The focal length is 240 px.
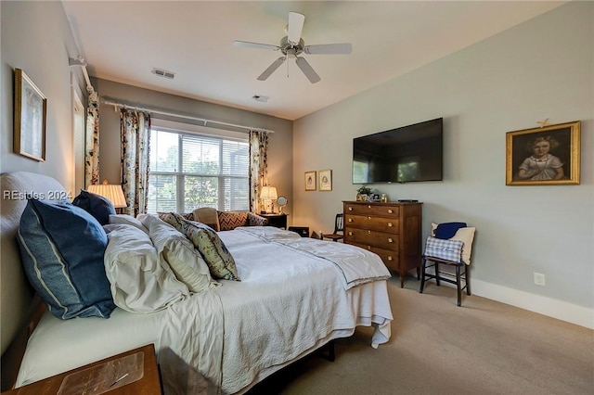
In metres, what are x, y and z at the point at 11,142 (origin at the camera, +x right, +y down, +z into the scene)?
(-1.42, -0.27, 1.20)

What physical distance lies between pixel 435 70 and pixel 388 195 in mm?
1825

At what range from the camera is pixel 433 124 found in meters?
3.15

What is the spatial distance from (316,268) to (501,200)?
8.05 feet

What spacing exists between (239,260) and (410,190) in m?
2.78

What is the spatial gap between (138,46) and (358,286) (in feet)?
11.8

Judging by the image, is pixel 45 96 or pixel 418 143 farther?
pixel 418 143

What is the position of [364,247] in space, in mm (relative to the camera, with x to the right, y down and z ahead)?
(991, 732, 3549)

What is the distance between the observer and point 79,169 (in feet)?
10.4

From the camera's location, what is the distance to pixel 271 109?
5.10 metres

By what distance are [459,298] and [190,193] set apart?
442 cm

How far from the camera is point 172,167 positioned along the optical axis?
14.5ft

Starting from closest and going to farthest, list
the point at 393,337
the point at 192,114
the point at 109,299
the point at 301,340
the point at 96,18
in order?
the point at 109,299 < the point at 301,340 < the point at 393,337 < the point at 96,18 < the point at 192,114

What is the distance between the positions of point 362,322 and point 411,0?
2.78 meters

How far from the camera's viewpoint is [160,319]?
108cm

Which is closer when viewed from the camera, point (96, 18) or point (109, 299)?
point (109, 299)

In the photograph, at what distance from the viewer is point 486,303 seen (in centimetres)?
266

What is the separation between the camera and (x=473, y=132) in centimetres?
291

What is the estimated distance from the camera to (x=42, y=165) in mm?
1648

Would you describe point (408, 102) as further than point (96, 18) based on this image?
Yes

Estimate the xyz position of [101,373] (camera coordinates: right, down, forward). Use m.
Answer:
(-0.65, 0.59, 0.80)

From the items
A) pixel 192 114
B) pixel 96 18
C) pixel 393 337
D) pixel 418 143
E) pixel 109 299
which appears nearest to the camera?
pixel 109 299

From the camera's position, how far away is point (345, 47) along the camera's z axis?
226 centimetres
